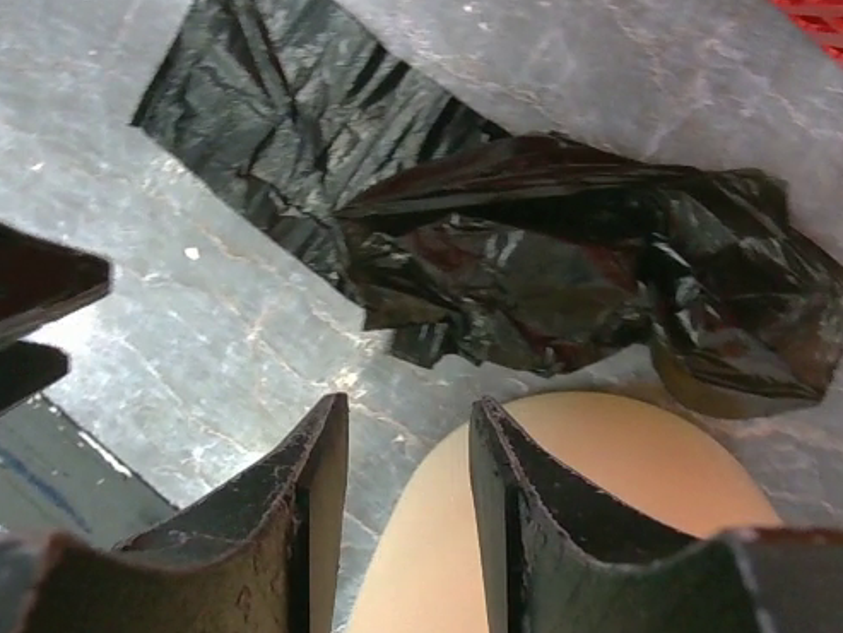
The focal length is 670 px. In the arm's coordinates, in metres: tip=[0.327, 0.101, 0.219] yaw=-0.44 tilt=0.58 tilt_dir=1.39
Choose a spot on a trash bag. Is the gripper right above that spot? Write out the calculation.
Trash bag: pixel (534, 252)
Spot straight below the gripper: (464, 267)
Error right in the image ≈ 0.028 m
Error up in the image ≈ 0.006 m
Image right, in the arm's axes = (cos(yaw), sin(yaw)) = (cos(-0.44), sin(-0.44)) = (0.905, -0.426)
Image up, in the arm's axes = (-sin(yaw), cos(yaw)) = (0.426, 0.905)
Move = error right * image right + error up * image up = 0.028 * (0.905, -0.426) + 0.006 * (0.426, 0.905) = (0.028, -0.006) m
Goal = tip + move = (0.327, 0.101) + (0.028, -0.006) = (0.355, 0.095) m
Distance to move = sqrt(0.028^2 + (-0.006)^2) = 0.029 m
Lined up (within 0.02 m)? 0.029 >= 0.02, so no
